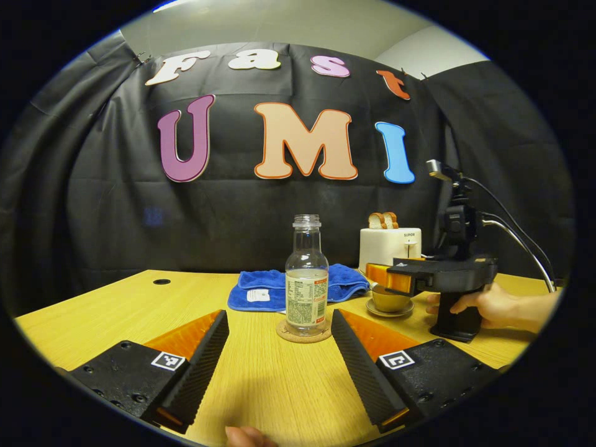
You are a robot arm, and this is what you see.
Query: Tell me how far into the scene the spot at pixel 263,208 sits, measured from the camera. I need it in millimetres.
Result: 560 mm
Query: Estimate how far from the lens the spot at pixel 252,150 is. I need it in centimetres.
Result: 52.9 cm
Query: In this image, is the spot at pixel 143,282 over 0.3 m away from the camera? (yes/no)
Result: yes
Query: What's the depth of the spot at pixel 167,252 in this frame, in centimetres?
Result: 53.4 cm
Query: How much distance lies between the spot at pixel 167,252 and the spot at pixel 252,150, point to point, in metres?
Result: 0.456 m
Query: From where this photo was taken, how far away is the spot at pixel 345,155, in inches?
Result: 22.8 in
